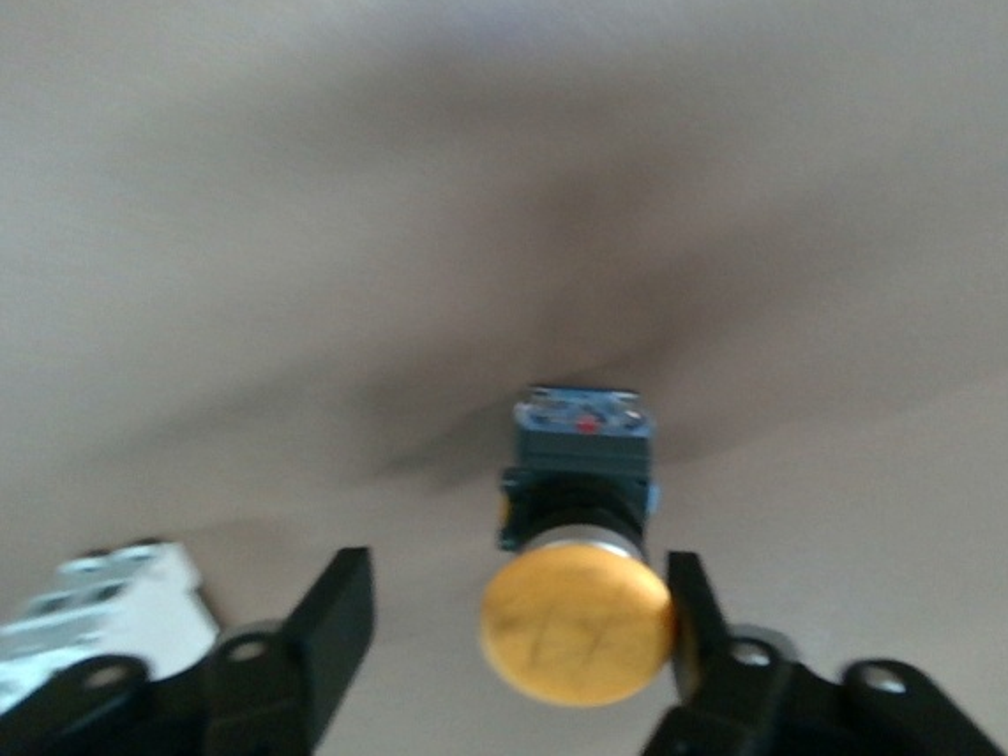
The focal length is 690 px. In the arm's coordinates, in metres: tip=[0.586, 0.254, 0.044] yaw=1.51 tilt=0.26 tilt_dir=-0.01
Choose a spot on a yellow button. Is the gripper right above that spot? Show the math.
Yellow button: at (578, 615)
Going straight down, the gripper lands at: (524, 583)
Gap right in the picture ≈ 0.012 m
Gap up in the picture ≈ 0.019 m (measured parallel to the ground, though from here the point appears below the landing spot)
Picture right, in the arm's axes = (cos(yaw), sin(yaw)) = (cos(1.51), sin(1.51)) = (0.061, 0.998)
Picture up, in the arm's axes = (-sin(yaw), cos(yaw)) = (-0.998, 0.061)
Move = gap right × picture right + gap up × picture up = 0.012 × (0.061, 0.998) + 0.019 × (-0.998, 0.061) = (-0.018, 0.013) m
New position = tip + move = (0.586, 0.254) + (-0.018, 0.013) = (0.568, 0.267) m
Distance to move = √((-0.018)² + 0.013²) = 0.022 m
Lined up (within 0.02 m)? 0.022 ≥ 0.02, so no
